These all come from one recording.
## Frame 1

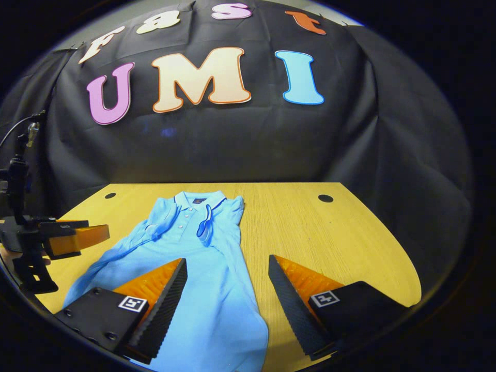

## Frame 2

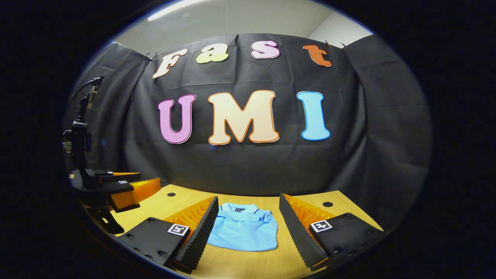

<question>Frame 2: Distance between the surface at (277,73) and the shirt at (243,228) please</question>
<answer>Roughly 901mm.</answer>
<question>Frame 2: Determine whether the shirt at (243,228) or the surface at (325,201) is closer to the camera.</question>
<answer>the shirt at (243,228)</answer>
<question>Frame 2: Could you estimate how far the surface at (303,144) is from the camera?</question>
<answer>Its depth is about 588mm.</answer>
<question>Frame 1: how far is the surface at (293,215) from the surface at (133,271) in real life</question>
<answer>Roughly 425mm in a straight line.</answer>
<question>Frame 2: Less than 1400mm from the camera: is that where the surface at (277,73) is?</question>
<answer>yes</answer>
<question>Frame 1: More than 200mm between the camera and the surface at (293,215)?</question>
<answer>yes</answer>
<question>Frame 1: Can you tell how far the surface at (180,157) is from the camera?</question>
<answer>581mm or so.</answer>
